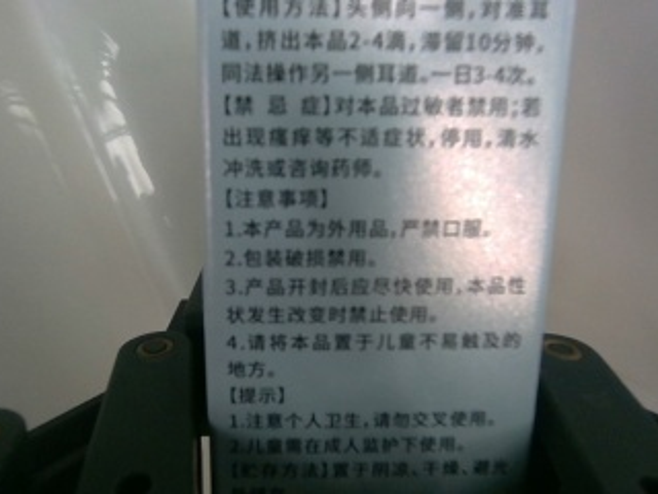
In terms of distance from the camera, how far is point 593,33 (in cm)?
20.4

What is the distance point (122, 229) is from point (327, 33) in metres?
0.15

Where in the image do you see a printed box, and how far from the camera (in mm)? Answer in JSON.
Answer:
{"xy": [375, 237], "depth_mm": 61}

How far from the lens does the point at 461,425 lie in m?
0.07

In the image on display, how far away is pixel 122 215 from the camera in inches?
6.98

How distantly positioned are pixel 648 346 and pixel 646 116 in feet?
0.36

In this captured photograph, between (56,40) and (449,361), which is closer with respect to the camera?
(449,361)

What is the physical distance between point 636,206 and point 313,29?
0.721ft

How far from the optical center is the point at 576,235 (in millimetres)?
218

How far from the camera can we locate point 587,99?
209mm

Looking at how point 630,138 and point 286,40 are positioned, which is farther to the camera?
point 630,138

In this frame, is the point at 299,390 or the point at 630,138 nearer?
the point at 299,390

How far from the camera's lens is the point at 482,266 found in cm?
6.3

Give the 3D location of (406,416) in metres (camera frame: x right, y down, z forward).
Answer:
(0.011, 0.025, 0.066)

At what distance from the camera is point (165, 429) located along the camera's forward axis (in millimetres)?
58

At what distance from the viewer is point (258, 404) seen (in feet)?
0.21

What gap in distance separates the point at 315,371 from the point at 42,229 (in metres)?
0.16

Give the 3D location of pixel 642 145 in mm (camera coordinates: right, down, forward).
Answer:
(143, -47, 217)
